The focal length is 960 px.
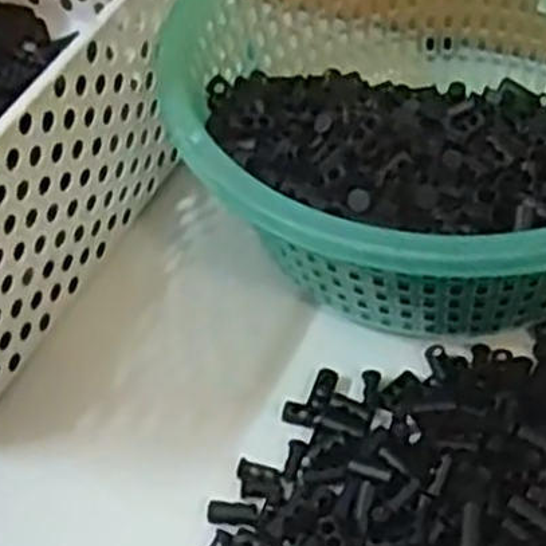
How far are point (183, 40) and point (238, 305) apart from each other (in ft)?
0.371

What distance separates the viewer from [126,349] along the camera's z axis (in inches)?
16.65

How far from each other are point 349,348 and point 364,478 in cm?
6.8

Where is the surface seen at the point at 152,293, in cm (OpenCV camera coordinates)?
(-5.4, 1.0, 44.6)

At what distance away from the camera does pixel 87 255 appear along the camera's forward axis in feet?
1.415

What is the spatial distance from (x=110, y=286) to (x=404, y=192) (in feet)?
0.495

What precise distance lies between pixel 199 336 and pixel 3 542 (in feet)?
0.389

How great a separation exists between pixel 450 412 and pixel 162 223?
0.175 metres

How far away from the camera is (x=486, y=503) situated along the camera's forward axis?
33.7 cm

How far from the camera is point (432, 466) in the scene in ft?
1.149

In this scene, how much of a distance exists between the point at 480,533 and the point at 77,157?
218 millimetres

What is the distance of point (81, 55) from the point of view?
0.380m

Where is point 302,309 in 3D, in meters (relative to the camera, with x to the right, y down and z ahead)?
(0.013, 0.016, 0.429)

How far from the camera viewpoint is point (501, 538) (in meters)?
0.330

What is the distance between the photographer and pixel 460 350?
1.309ft

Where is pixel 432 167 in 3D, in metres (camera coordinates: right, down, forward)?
(0.063, -0.041, 0.377)

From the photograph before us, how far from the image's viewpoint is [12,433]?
396 millimetres

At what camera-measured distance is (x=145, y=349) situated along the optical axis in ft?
1.386
